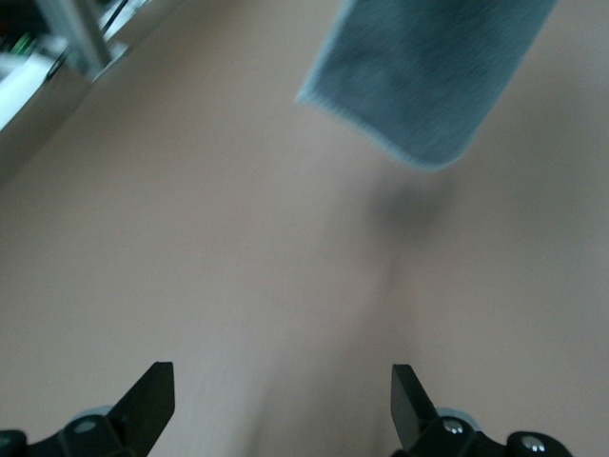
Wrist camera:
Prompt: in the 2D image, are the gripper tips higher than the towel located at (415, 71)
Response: No.

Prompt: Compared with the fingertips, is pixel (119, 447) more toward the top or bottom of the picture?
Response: Pixel (119, 447) is nearer the bottom of the picture than the fingertips.

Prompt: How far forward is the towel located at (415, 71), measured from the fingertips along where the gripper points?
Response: Approximately 8.9 centimeters.

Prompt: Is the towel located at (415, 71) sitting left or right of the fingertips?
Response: That's right.

